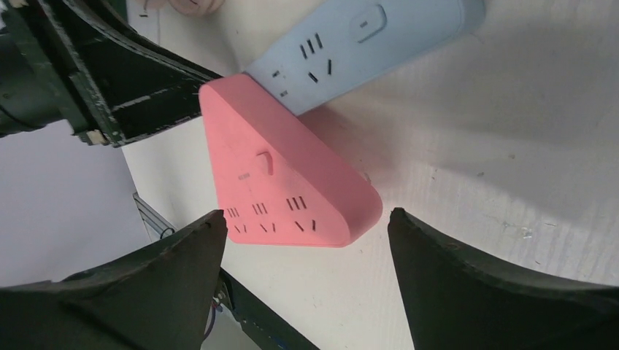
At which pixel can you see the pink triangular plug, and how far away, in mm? (285,175), 186 millimetres
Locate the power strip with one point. not found
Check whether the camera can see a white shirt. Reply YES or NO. NO
